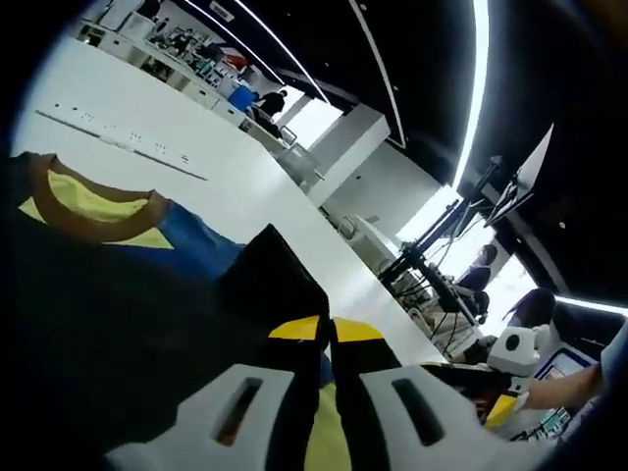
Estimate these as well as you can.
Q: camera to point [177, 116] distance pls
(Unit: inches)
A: Around 12.5 in.
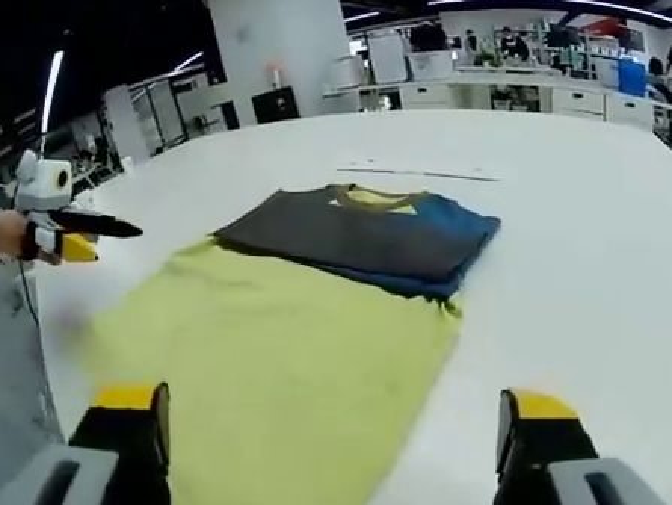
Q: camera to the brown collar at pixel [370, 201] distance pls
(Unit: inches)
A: Around 16.5 in.
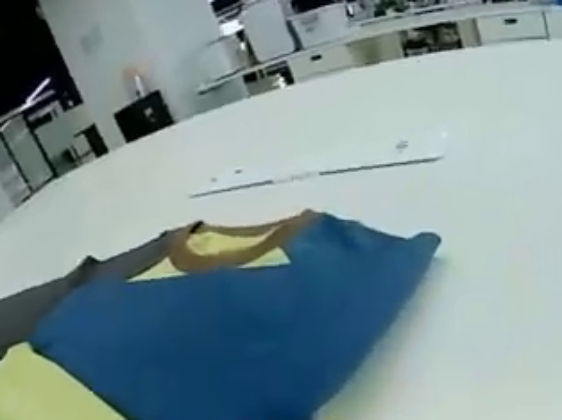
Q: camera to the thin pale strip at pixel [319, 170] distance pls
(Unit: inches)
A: Around 14.7 in.
